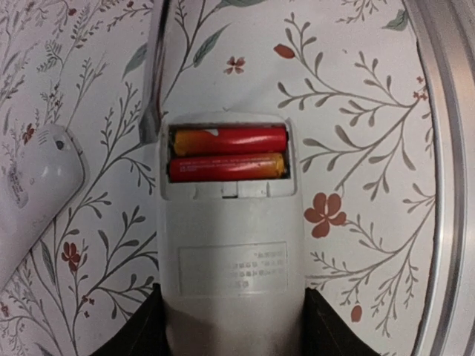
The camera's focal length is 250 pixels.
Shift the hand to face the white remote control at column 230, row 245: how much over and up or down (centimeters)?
left: 0.2 centimeters; up: 3.0 centimeters

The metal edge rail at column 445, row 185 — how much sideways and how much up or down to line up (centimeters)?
right: 10.2 centimeters; up: 4.2 centimeters

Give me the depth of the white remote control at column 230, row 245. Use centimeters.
approximately 8.3 centimeters

